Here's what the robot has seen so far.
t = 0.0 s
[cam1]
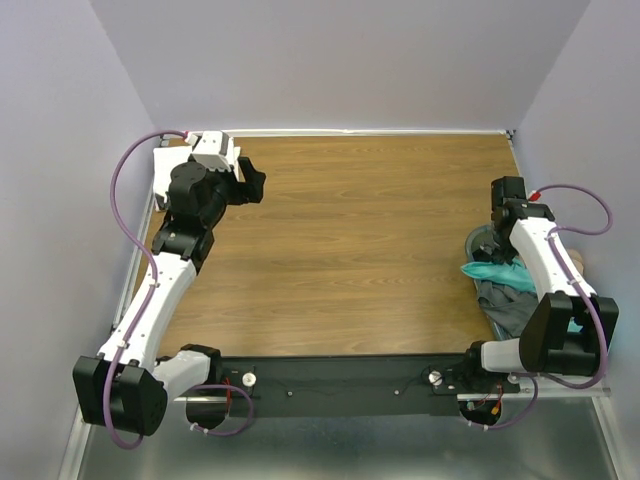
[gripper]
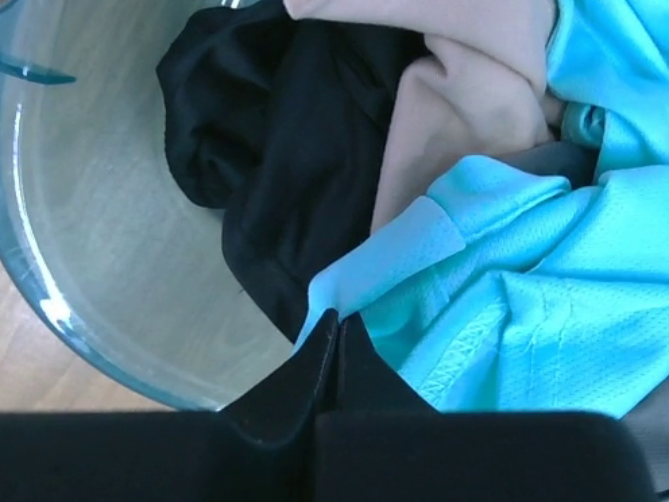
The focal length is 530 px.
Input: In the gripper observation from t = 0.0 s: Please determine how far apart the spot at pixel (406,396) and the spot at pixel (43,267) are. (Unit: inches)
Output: 4 inches
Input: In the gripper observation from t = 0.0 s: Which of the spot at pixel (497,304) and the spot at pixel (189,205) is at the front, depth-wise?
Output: The spot at pixel (497,304)
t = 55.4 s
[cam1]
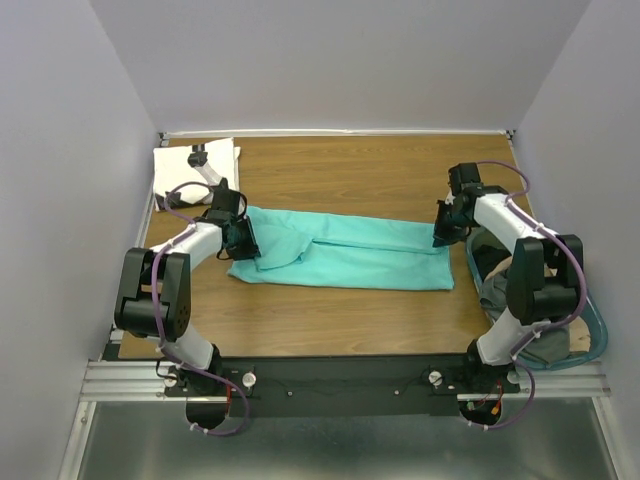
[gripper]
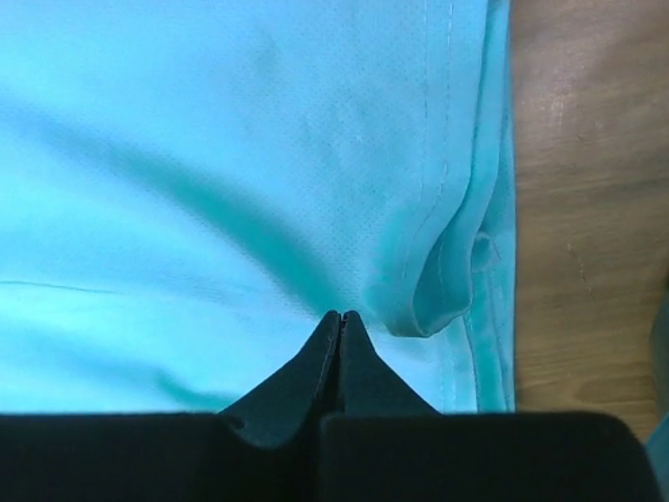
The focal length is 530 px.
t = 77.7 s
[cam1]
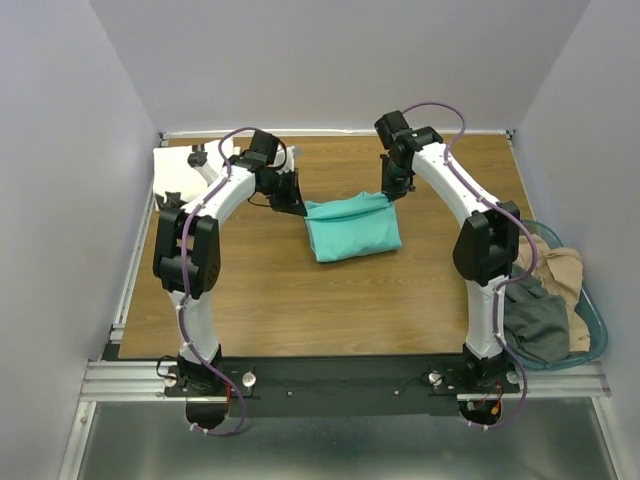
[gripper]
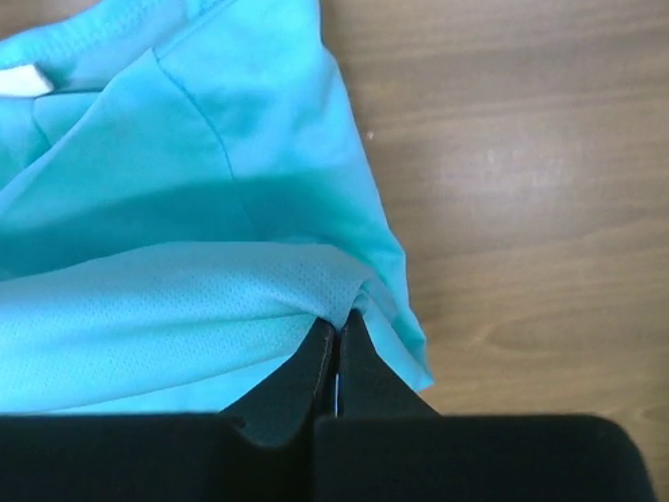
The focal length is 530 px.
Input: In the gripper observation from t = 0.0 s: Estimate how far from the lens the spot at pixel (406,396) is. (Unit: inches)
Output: 3 inches
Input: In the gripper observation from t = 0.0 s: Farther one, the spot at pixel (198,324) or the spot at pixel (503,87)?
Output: The spot at pixel (198,324)
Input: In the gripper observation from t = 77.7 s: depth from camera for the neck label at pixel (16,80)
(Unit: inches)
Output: 9 inches
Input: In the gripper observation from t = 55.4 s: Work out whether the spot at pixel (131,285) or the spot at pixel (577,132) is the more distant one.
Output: The spot at pixel (131,285)
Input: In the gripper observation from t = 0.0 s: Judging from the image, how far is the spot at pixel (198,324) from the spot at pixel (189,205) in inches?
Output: 2 inches
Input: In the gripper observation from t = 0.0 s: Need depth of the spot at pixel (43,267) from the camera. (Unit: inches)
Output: 6 inches
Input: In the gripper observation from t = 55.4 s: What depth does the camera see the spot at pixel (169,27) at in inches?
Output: 6 inches
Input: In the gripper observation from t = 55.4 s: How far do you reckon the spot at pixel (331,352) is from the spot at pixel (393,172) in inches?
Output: 3 inches
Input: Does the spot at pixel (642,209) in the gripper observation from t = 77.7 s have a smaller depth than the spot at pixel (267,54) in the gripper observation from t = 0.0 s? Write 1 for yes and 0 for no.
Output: 0
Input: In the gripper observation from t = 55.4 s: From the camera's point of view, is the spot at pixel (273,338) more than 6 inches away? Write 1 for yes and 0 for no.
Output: 1
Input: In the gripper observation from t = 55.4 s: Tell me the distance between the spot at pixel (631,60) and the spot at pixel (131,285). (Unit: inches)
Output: 7 inches
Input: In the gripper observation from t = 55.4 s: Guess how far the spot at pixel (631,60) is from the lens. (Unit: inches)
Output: 5 inches
